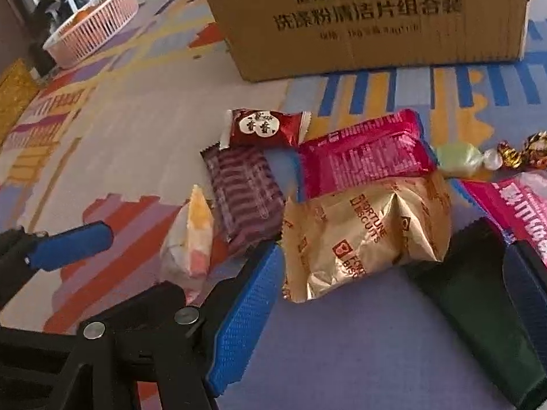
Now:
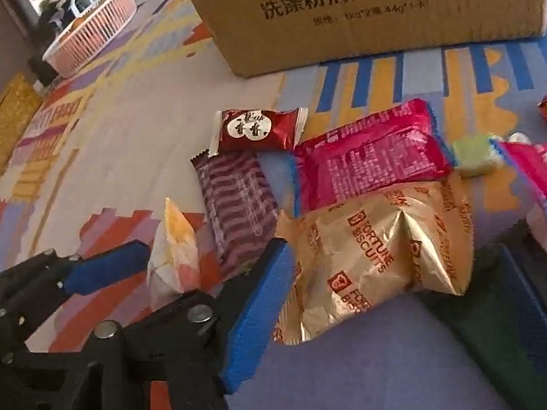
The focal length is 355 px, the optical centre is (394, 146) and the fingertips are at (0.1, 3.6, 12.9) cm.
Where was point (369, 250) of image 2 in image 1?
[367, 223]
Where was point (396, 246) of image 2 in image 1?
[389, 221]
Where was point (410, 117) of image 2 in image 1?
[401, 124]
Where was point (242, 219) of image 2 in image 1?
[250, 204]
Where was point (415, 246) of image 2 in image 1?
[405, 221]
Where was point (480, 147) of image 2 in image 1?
[459, 152]
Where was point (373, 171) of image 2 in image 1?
[368, 167]
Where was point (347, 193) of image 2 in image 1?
[346, 184]
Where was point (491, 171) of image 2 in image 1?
[465, 175]
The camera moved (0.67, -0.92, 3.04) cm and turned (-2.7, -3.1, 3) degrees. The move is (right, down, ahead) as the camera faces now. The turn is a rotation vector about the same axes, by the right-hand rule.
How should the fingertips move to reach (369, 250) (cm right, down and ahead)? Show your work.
Match in image 1: (367, 223)
Lens distortion: small
Corrected for the turn = (367, 223) rotated by (2.7, 3.1, -3) degrees = (390, 206)
Parallax in y = 206 − 250 = -44 px
Pixels from centre = 206 − 146 = 60 px
Depth = (focal length × move down − pixels from centre × move ahead) ÷ parallax = (355 × (-0.92) − 60 × 3.04) ÷ (-44) = (-326.6 − 182.4) ÷ (-44) = -509 ÷ (-44) = 11.6 cm
Right of the camera = (x − centre x) × depth ÷ focal length = (369 − 394) × 11.6 ÷ 355 = -0.8 cm
Down from the camera = (y − centre y) × depth ÷ focal length = (250 − 146) × 11.6 ÷ 355 = 3.4 cm
Offset = (right, down, depth) − fingertips = (-0.8, 3.4, 11.6) − (0.1, 3.6, 12.9) = (-0.9, -0.2, -1.3) cm
Would closing now pinch that exact spot? yes
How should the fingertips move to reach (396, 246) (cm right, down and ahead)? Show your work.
Match in image 1: (389, 221)
Lens distortion: small
Corrected for the turn = (389, 221) rotated by (2.7, 3.1, -3) degrees = (412, 203)
Parallax in y = 203 − 246 = -43 px
Pixels from centre = 203 − 146 = 57 px
Depth = (focal length × move down − pixels from centre × move ahead) ÷ parallax = (355 × (-0.92) − 57 × 3.04) ÷ (-43) = (-326.6 − 173.28) ÷ (-43) = -499.88 ÷ (-43) = 11.6 cm
Right of the camera = (x − centre x) × depth ÷ focal length = (396 − 394) × 11.6 ÷ 355 = 0.1 cm
Down from the camera = (y − centre y) × depth ÷ focal length = (246 − 146) × 11.6 ÷ 355 = 3.3 cm
Offset = (right, down, depth) − fingertips = (0.1, 3.3, 11.6) − (0.1, 3.6, 12.9) = (0.0, -0.3, -1.3) cm
Would closing now pinch that exact spot? yes
